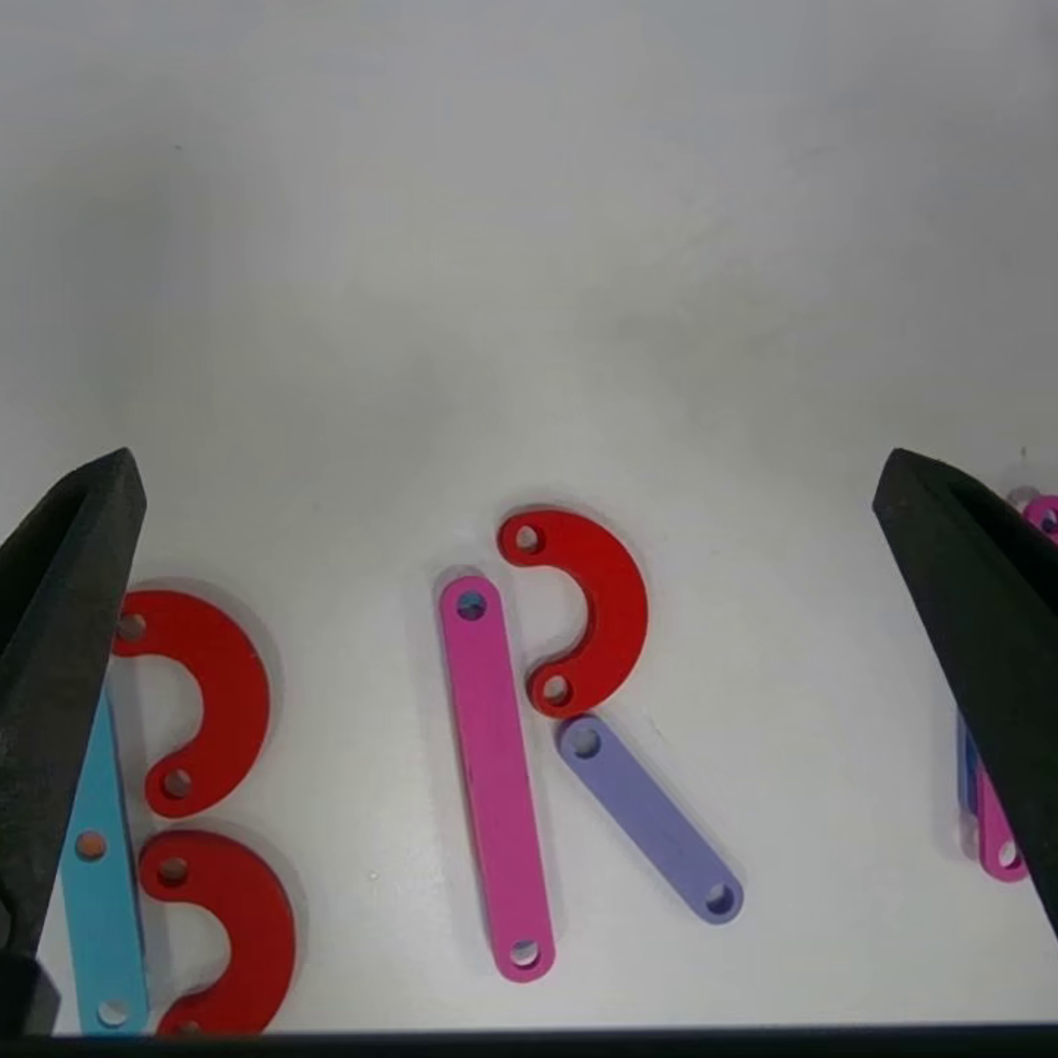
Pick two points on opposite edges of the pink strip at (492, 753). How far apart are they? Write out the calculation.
Actual size ≈ 13.3 cm
Edge pixels: (467, 576), (526, 980)
Apparent size = √((526 − 467)² + (980 − 576)²) = 408 px
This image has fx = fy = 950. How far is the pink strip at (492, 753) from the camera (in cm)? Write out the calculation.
Distance = focal length × actual size / apparent size = 950 × 13.3 / 408 = 31.0 cm
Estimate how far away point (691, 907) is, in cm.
31.6
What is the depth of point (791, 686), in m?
0.328
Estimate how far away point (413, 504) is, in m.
0.311
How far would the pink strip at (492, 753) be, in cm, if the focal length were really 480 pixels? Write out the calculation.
Distance = focal length × actual size / apparent size = 480 × 13.3 / 408 = 15.6 cm
